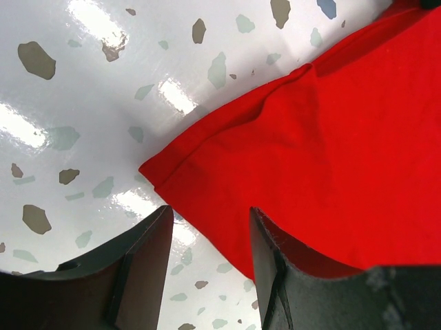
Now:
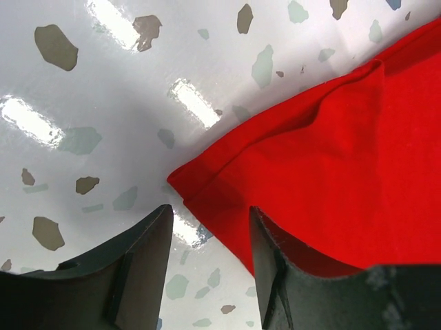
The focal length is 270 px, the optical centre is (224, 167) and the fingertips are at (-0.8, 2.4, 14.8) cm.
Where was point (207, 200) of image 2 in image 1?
[175, 186]
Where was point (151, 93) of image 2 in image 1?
[121, 96]
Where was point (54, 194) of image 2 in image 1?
[41, 185]
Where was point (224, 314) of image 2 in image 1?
[198, 289]
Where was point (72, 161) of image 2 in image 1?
[54, 156]
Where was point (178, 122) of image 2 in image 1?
[145, 120]
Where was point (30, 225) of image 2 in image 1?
[20, 212]
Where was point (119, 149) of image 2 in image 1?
[95, 145]
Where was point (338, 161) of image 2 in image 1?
[289, 150]
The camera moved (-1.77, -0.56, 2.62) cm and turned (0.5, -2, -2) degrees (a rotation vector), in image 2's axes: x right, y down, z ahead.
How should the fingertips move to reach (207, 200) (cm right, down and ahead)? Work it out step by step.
Match in image 1: (175, 186)
Lens distortion: small
With the camera's turn undone = (175, 186) rotated by (-0.5, 2, 2) degrees = (184, 187)
Parallax in x = 184 − 207 = -23 px
Pixels from centre = 184 − 224 = -40 px
Depth = (focal length × move right − pixels from centre × move ahead) ÷ parallax = (270 × (-1.77) − (-40) × 2.62) ÷ (-23) = (-477.9 − (-104.8)) ÷ (-23) = -373.1 ÷ (-23) = 16.2 cm
Right of the camera = (x − centre x) × depth ÷ focal length = (207 − 224) × 16.2 ÷ 270 = -1.0 cm
Down from the camera = (y − centre y) × depth ÷ focal length = (200 − 167) × 16.2 ÷ 270 = 2.0 cm
Offset = (right, down, depth) − fingertips = (-1.0, 2.0, 16.2) − (-0.8, 2.4, 14.8) = (-0.2, -0.4, 1.4) cm
Is that point where the fingertips would close? maybe
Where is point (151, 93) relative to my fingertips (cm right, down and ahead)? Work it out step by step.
Match in image 1: (121, 96)
Lens distortion: small
With the camera's turn undone = (121, 96) rotated by (-0.5, 2, 2) degrees = (134, 96)
Parallax in x = 134 − 151 = -17 px
Pixels from centre = 134 − 224 = -90 px
Depth = (focal length × move right − pixels from centre × move ahead) ÷ parallax = (270 × (-1.77) − (-90) × 2.62) ÷ (-17) = (-477.9 − (-235.8)) ÷ (-17) = -242.1 ÷ (-17) = 14.2 cm
Right of the camera = (x − centre x) × depth ÷ focal length = (151 − 224) × 14.2 ÷ 270 = -3.8 cm
Down from the camera = (y − centre y) × depth ÷ focal length = (93 − 167) × 14.2 ÷ 270 = -3.9 cm
Offset = (right, down, depth) − fingertips = (-3.8, -3.9, 14.2) − (-0.8, 2.4, 14.8) = (-3.0, -6.3, -0.6) cm
Is that point where the fingertips would close? no
